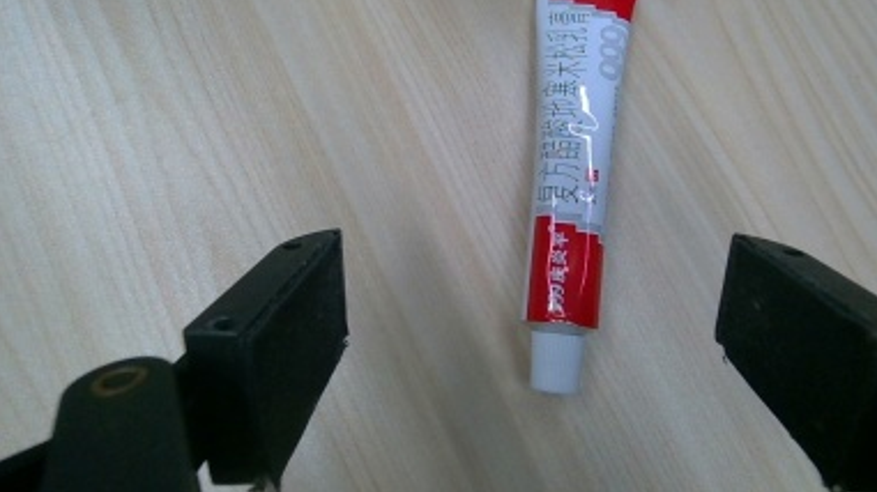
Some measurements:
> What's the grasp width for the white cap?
0.5 inches
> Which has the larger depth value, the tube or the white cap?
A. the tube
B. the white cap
A
